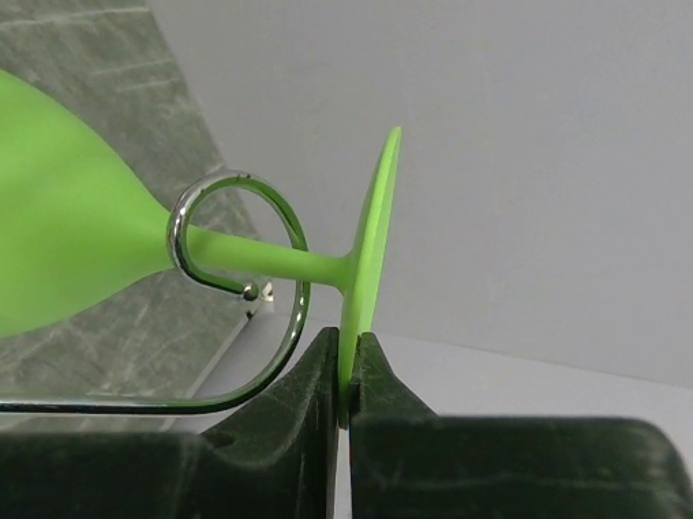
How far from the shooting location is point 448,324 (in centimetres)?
57.5

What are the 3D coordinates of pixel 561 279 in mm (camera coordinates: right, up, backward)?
(193, -18, -472)

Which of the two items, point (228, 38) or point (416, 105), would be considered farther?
point (228, 38)

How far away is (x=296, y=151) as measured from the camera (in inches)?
20.86

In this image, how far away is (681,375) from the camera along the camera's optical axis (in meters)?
0.47

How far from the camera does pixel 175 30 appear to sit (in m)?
0.49

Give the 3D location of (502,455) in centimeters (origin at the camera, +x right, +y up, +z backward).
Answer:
(1.0, -1.2, -3.2)

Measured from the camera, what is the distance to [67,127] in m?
0.15

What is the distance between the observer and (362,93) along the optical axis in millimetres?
452

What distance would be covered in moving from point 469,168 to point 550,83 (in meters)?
0.10

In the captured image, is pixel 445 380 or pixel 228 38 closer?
pixel 228 38

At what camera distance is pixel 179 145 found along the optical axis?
0.53 m

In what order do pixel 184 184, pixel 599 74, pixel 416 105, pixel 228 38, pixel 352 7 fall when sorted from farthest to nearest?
1. pixel 184 184
2. pixel 228 38
3. pixel 416 105
4. pixel 352 7
5. pixel 599 74

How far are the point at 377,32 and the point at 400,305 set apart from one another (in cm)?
29.2

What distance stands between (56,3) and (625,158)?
44.0 cm

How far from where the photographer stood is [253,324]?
691 millimetres

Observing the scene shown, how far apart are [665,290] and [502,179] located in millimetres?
163
